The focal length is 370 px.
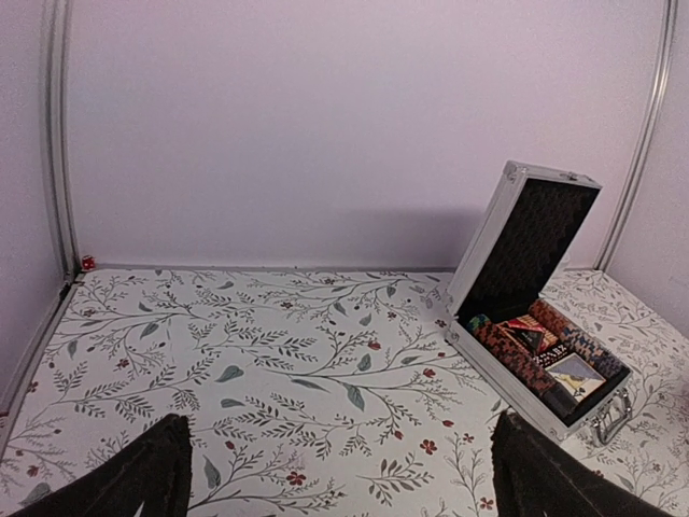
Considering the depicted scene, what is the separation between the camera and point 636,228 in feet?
2.414

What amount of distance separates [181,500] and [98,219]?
0.526 meters

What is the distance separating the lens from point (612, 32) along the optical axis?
0.526m

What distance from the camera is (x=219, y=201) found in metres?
0.515

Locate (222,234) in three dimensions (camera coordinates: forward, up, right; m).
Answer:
(0.541, 0.029, -0.181)

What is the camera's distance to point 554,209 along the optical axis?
0.401 meters

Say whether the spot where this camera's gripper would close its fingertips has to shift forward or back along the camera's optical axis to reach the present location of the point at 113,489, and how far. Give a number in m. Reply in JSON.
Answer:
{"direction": "back", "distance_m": 0.039}

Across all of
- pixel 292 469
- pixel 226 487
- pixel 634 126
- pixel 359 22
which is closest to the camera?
pixel 226 487

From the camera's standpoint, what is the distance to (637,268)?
28.84 inches

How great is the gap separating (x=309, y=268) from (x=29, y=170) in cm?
45.2

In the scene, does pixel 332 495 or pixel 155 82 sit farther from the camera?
pixel 155 82

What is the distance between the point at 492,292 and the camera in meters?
0.448

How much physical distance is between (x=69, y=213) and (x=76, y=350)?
9.49 inches

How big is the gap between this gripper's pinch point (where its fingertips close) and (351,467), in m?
0.226

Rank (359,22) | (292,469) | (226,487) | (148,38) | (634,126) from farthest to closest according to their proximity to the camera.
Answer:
(634,126) > (359,22) > (148,38) > (292,469) > (226,487)

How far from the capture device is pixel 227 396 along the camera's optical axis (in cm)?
32.5

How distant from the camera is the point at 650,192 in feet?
2.262

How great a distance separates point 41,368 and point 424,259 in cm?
60.9

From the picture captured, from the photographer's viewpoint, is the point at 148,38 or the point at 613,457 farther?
the point at 148,38

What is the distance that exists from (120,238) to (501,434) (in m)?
0.570

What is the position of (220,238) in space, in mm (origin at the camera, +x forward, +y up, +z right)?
(543, 23, -186)

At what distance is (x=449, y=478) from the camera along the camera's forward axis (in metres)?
0.275

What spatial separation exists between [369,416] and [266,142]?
376 millimetres

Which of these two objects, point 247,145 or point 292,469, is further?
point 247,145

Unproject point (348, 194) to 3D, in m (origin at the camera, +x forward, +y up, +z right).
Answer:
(0.561, 0.091, 0.011)

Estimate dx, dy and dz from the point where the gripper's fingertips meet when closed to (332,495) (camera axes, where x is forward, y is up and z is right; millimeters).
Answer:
(157, -142, -7)

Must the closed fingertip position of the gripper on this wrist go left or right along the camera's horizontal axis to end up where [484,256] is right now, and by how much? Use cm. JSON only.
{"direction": "right", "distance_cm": 16.3}
